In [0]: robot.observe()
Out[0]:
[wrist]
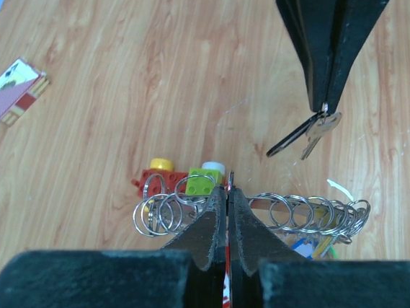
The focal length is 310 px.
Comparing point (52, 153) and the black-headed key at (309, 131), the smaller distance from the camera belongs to the black-headed key at (309, 131).
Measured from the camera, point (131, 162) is 40.8 cm away.
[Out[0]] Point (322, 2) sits 13.4 cm from the camera.
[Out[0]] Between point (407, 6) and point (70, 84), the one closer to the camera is point (407, 6).
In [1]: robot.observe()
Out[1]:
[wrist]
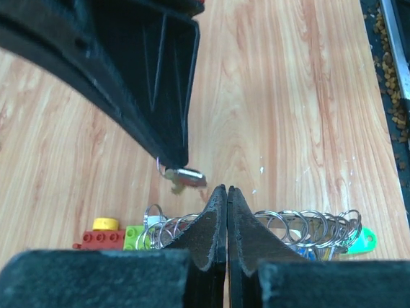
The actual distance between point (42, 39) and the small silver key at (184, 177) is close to 9.6 cm.
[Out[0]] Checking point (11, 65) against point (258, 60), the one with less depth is point (258, 60).
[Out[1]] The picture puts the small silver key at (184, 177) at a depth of 18.3 cm.
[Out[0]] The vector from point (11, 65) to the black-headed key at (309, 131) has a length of 52.7 cm.
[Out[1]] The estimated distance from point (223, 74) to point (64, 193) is 26.1 cm.
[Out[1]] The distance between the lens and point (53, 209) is 41.5 cm.
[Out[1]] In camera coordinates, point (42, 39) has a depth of 13.4 cm.
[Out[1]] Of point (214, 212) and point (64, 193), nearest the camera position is point (214, 212).
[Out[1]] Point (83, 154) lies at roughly 43.7 cm from the camera.
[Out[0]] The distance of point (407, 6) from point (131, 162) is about 40.7 cm.
